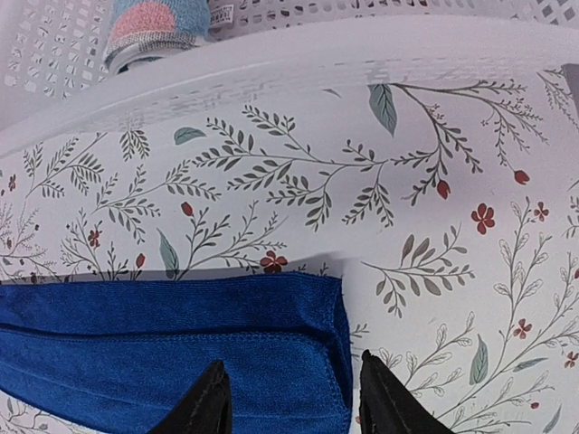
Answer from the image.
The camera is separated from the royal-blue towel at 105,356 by 7.3 inches.
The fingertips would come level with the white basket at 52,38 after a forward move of 4.1 inches.
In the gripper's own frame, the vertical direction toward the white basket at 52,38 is up.
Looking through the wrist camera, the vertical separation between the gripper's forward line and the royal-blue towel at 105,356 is 3.4 inches down.
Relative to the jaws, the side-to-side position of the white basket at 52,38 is 5.9 inches to the left.
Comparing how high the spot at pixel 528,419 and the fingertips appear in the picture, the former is lower.
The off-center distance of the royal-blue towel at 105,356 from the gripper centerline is 5.5 inches to the left.
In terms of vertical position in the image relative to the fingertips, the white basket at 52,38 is further up.
